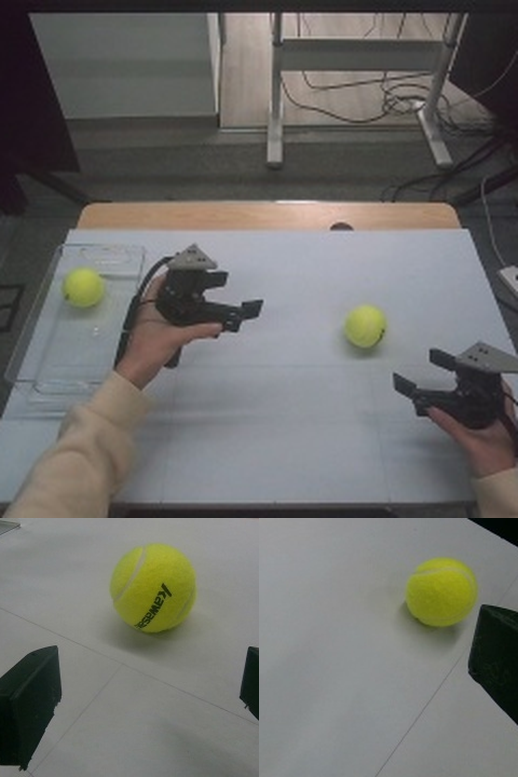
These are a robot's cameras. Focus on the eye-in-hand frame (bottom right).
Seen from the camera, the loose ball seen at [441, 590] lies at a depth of 11 inches.
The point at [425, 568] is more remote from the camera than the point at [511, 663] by 8 inches.
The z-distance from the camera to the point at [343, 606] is 12 inches.
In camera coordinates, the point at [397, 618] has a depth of 12 inches.
